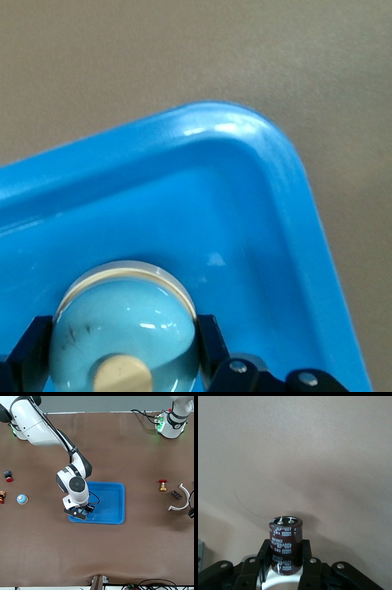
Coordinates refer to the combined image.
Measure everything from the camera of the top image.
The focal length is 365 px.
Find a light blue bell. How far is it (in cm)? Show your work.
Location: (123, 338)
Edge pixels: (51, 341), (196, 341)
Size in the image = 196 − 51 = 145 px
Physical size ≈ 5.3 cm
Depth = focal length × physical size ÷ size in the image = 365 × 5.3 ÷ 145 = 13.3 cm
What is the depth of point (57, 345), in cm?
13.0
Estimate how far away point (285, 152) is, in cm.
13.5
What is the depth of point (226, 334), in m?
0.169
